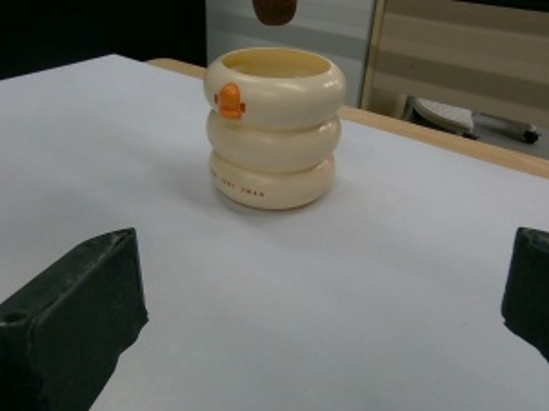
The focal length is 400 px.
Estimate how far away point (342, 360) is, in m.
0.202
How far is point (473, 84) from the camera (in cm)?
131.2
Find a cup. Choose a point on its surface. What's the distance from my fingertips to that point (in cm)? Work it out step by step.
Where the fingertips would meet: at (319, 240), depth ≈ 11.2 cm
Cup: at (273, 128), depth ≈ 26.0 cm
Forward = object depth - fingertip depth = 26.0 - 11.2 = 14.8 cm
Right of the fingertips ≈ -1.8 cm
Down from the fingertips ≈ -6.5 cm
Straight-line distance = √(forward² + right² + down²) = √(14.8² + (-1.8)² + (-6.5)²) = 16.3 cm
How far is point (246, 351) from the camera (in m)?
0.203
